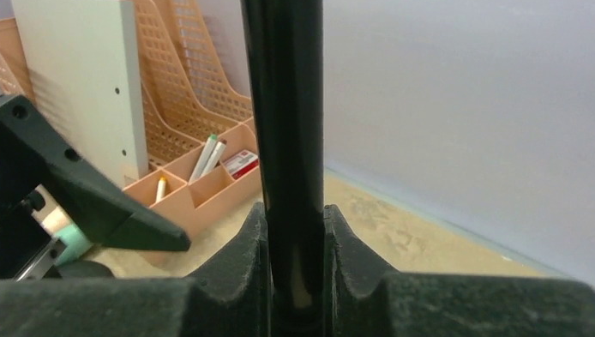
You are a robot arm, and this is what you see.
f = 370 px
Does the spot at pixel [168, 99] appear closer to the camera than the spot at pixel [417, 9] in this picture? Write 1 for yes and 0 for no.
Answer:
0
Does the spot at pixel [114, 177] appear closer to the camera than the spot at pixel [553, 3] in this picture? Write 1 for yes and 0 for no.
Answer:
0
Does the spot at pixel [200, 185] appear closer to the camera than the spot at pixel [111, 243] in this picture? Write 1 for yes and 0 for no.
Answer:
0
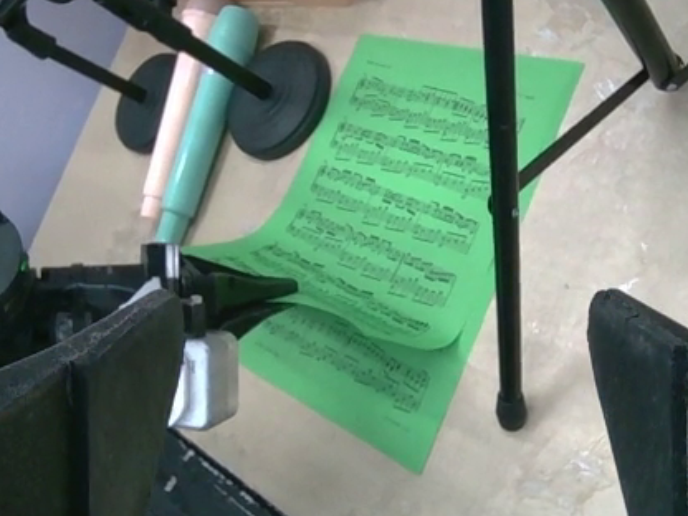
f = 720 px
Does the spot at pixel [156, 329] appear closer to the camera than the spot at pixel [452, 511] in this picture? Write 1 for yes and 0 for no.
Answer:
1
Does the spot at pixel [434, 300] appear closer to the camera than the spot at pixel [113, 250] in this picture? Write 1 for yes and 0 for no.
Answer:
1
